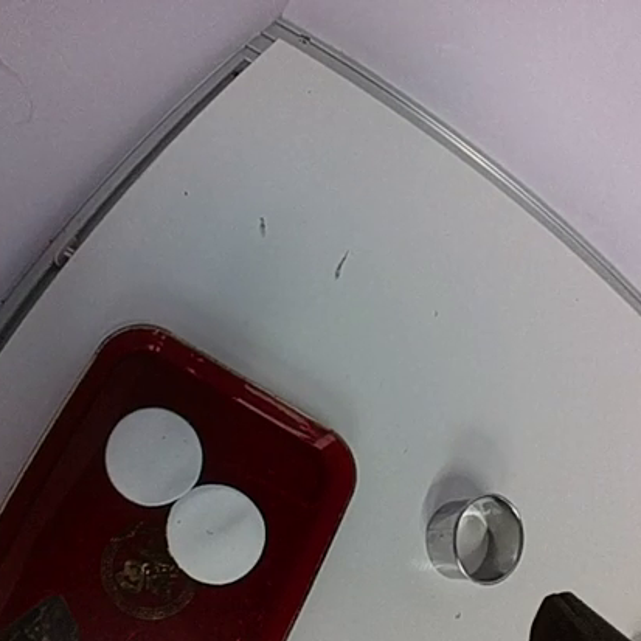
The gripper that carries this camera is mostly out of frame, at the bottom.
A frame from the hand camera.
Is the red tray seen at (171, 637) less than 300mm from the gripper's fingertips? -> yes
